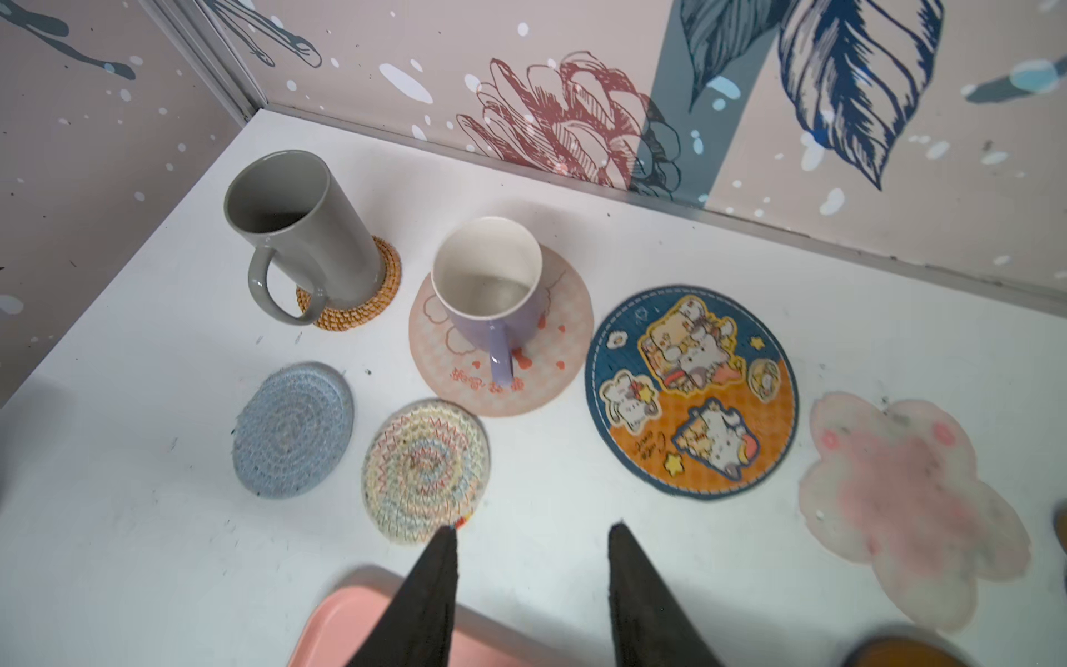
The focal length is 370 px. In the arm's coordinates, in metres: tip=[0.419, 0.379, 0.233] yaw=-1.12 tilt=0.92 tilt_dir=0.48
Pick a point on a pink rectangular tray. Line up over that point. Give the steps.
Pink rectangular tray: at (342, 621)
Going straight down, the gripper lands at: (540, 533)
Error right in the picture ≈ -0.145 m
Error up in the picture ≈ -0.056 m
Picture right, in the arm's axes = (cos(yaw), sin(yaw)) = (cos(-1.12), sin(-1.12)) = (0.436, -0.900)
Picture up, in the arm's axes = (-sin(yaw), cos(yaw)) = (0.900, 0.436)
Move = error right * picture right + error up * picture up = -0.145 * (0.436, -0.900) + (-0.056) * (0.900, 0.436) = (-0.114, 0.106) m
Target = tip + move = (0.419, 0.379) + (-0.114, 0.106) = (0.305, 0.485) m
Length of the move = sqrt((-0.114)^2 + 0.106^2) = 0.156 m
Lined up to begin with (within 0.02 m)? 0.156 >= 0.02, so no
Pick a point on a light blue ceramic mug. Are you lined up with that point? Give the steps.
Light blue ceramic mug: at (487, 262)
Going straight down, the gripper lands at: (540, 533)
Error right in the picture ≈ -0.050 m
Error up in the picture ≈ 0.211 m
Picture right, in the arm's axes = (cos(yaw), sin(yaw)) = (cos(-1.12), sin(-1.12)) = (0.436, -0.900)
Picture up, in the arm's axes = (-sin(yaw), cos(yaw)) = (0.900, 0.436)
Move = error right * picture right + error up * picture up = -0.050 * (0.436, -0.900) + 0.211 * (0.900, 0.436) = (0.168, 0.137) m
Target = tip + move = (0.419, 0.379) + (0.168, 0.137) = (0.587, 0.516) m
Length of the move = sqrt(0.168^2 + 0.137^2) = 0.217 m
Lined up (within 0.02 m)? 0.217 >= 0.02, so no
